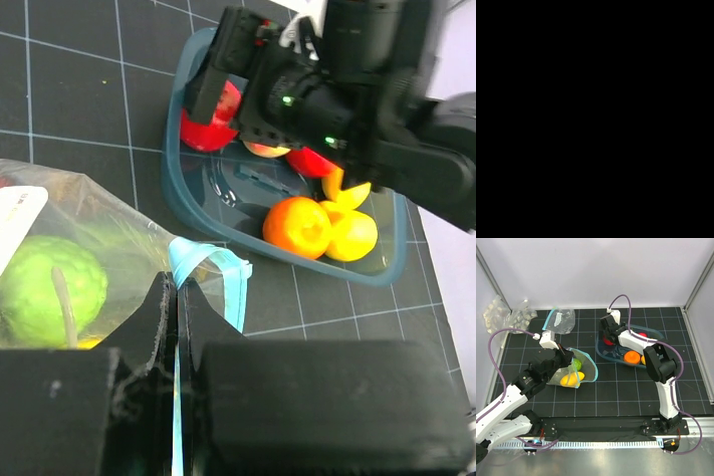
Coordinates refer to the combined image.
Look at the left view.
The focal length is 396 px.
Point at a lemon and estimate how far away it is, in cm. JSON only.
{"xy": [353, 236], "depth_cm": 49.5}
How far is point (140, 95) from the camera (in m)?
0.457
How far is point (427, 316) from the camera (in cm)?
64.2
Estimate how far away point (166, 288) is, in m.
0.129
